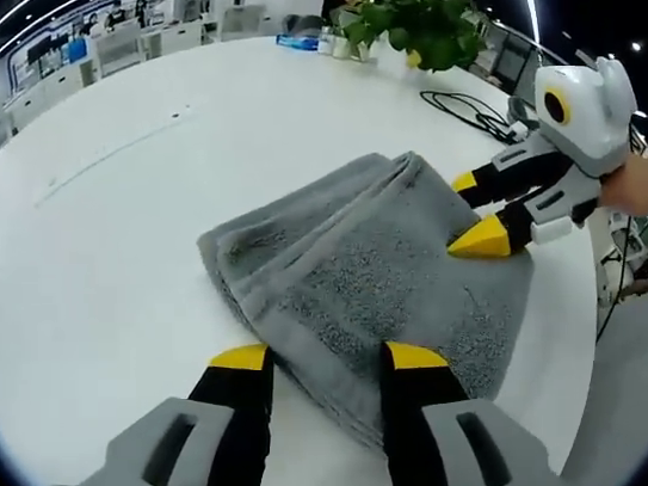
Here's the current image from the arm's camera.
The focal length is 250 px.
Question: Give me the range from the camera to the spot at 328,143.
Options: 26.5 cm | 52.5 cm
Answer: 26.5 cm

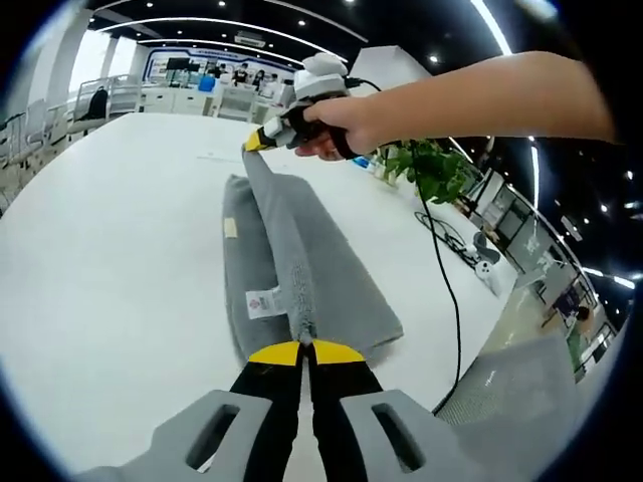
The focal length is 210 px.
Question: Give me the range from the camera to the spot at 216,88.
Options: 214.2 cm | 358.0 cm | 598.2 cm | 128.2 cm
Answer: 214.2 cm

